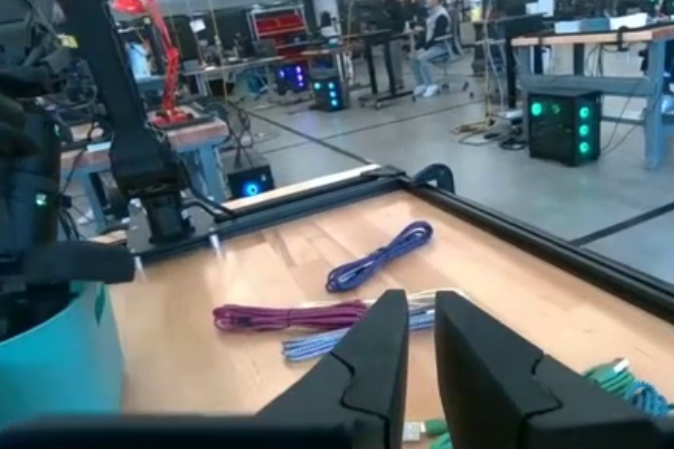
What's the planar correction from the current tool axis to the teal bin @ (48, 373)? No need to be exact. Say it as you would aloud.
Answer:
Left: two hundred eleven millimetres, down: one hundred thirty-seven millimetres
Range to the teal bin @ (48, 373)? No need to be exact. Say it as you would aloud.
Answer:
Three hundred six millimetres
